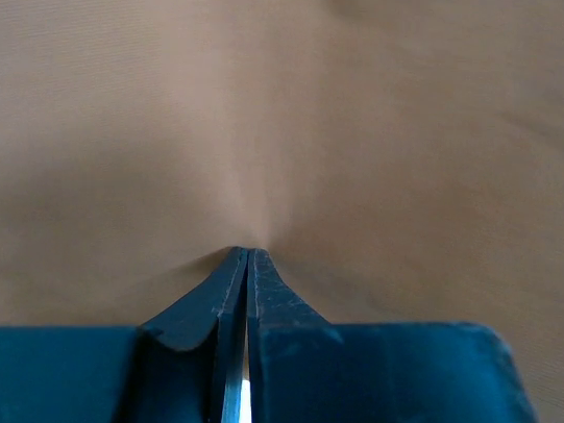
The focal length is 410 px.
The range from the camera to pixel (305, 287) is 15.5 cm.
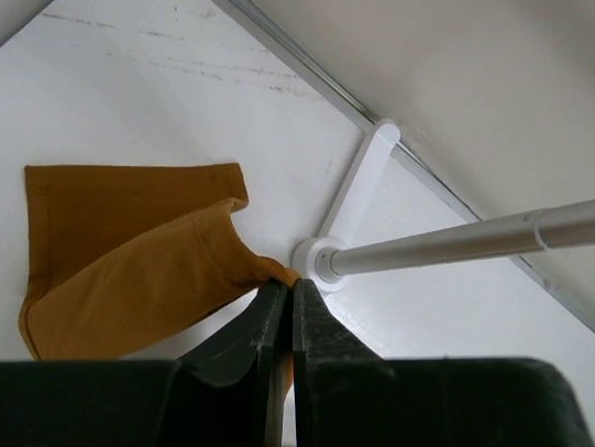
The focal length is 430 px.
The range from the camera to pixel (486, 257) is 25.5 cm.
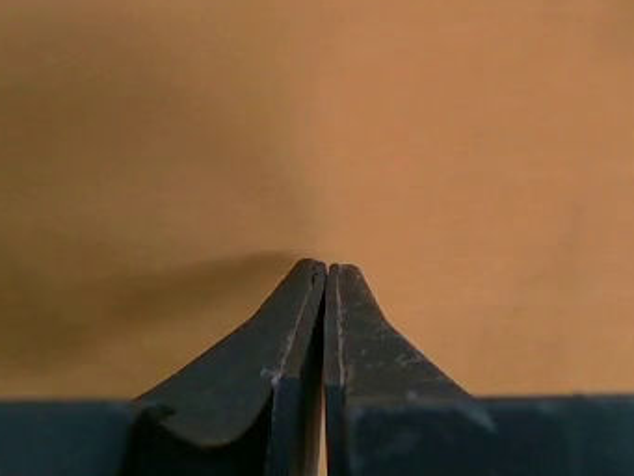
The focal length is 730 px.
The range from the camera to pixel (328, 227) is 17.0 cm.
